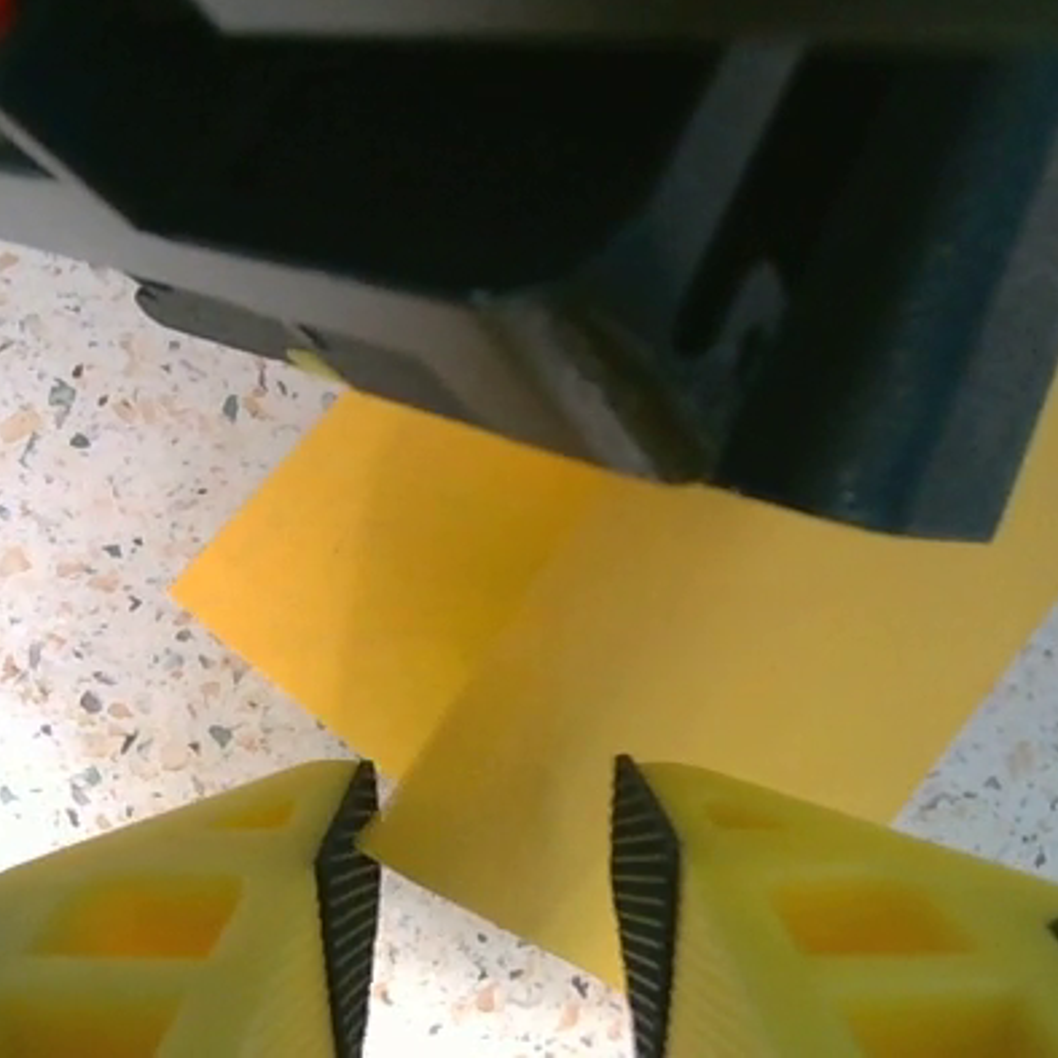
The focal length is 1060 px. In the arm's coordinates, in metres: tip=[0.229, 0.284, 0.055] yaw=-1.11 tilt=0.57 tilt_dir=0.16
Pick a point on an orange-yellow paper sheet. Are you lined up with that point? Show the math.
Orange-yellow paper sheet: pixel (506, 616)
Going straight down, the gripper lands at: (431, 718)
Error right in the picture: about 0.010 m
Error up in the picture: about 0.013 m
Picture right, in the arm's axes = (cos(yaw), sin(yaw)) = (cos(-1.11), sin(-1.11)) = (0.445, -0.896)
Picture up, in the arm's axes = (-sin(yaw), cos(yaw)) = (0.896, 0.445)
Move = error right * picture right + error up * picture up = 0.010 * (0.445, -0.896) + 0.013 * (0.896, 0.445) = (0.016, -0.003) m
New position = tip + move = (0.229, 0.284) + (0.016, -0.003) = (0.245, 0.281) m
Distance to move = sqrt(0.016^2 + (-0.003)^2) = 0.016 m
Lined up (within 0.02 m)? 0.016 < 0.02, so yes
